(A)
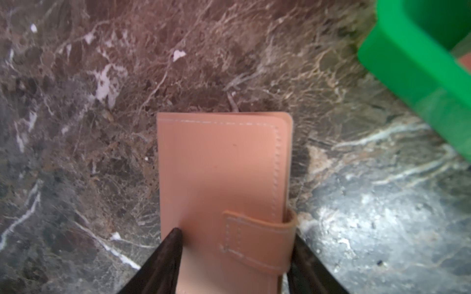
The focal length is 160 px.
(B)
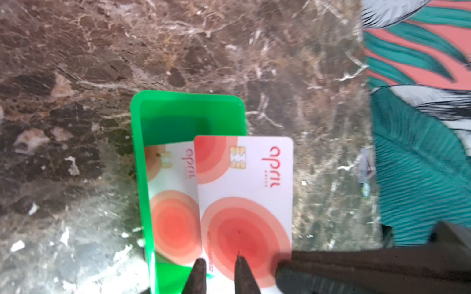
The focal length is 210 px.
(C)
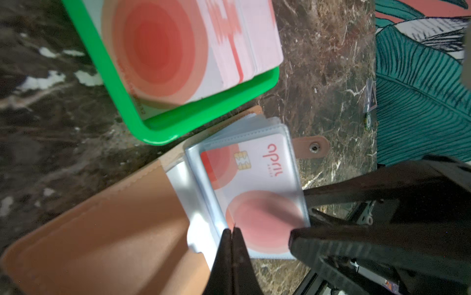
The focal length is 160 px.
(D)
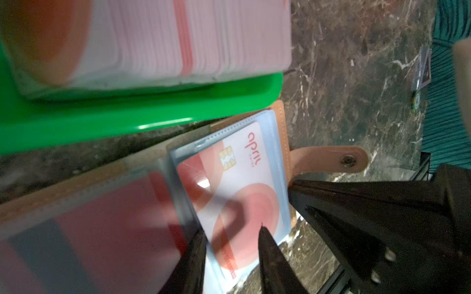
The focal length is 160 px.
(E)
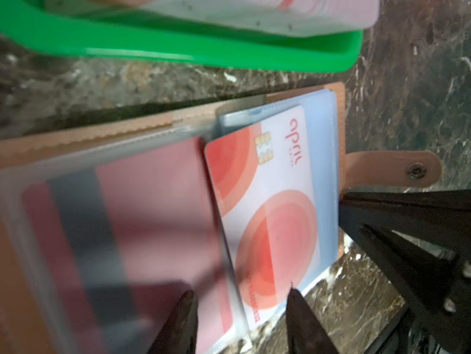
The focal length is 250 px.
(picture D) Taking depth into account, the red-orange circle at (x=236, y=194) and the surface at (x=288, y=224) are 6.0 centimetres apart.
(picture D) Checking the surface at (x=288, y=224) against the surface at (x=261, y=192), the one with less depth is the surface at (x=261, y=192).
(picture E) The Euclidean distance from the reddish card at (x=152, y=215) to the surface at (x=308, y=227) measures 7.9 centimetres.
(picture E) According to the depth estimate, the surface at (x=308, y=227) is 12.8 centimetres from the camera.
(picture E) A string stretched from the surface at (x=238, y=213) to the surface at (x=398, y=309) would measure 23.7 centimetres.
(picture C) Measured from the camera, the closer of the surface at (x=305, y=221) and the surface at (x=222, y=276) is the surface at (x=222, y=276).
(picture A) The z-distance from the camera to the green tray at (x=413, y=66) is 4.9 centimetres.
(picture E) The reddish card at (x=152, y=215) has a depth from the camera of 8.5 centimetres.
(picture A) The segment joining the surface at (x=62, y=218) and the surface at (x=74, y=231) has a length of 1.8 centimetres.
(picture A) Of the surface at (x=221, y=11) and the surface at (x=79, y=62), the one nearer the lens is the surface at (x=221, y=11).
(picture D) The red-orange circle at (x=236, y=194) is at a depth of 9.9 centimetres.
